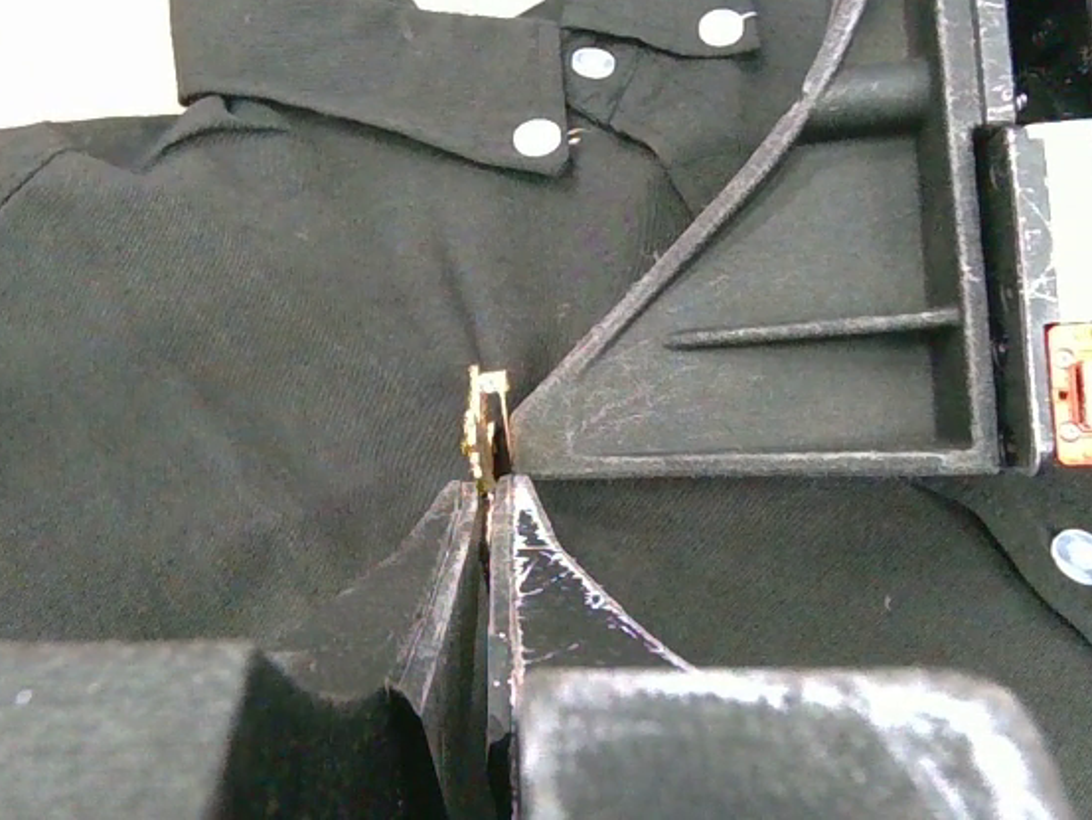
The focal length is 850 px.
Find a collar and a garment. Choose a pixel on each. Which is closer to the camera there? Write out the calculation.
Collar: at (439, 78), depth ≈ 21.9 cm
Garment: at (113, 439), depth ≈ 16.5 cm
Comparison: 16.5 < 21.9
Closer: garment
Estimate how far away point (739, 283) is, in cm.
14.5
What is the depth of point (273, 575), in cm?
16.0
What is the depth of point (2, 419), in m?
0.16
